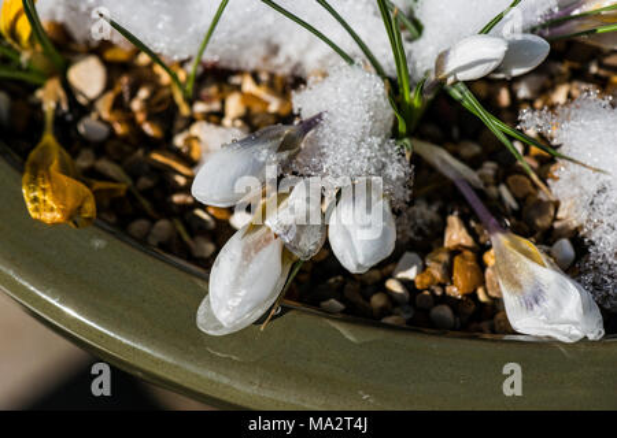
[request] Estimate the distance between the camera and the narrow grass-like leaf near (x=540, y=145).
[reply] 23.7 centimeters
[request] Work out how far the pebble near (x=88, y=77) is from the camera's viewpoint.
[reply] 30.4 centimeters
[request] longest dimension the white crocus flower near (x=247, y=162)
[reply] 3.5 centimeters
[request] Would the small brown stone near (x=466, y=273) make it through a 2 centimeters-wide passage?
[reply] yes
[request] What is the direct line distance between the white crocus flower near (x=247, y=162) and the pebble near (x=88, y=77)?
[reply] 8.9 centimeters
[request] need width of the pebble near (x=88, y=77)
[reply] 1.1 centimeters
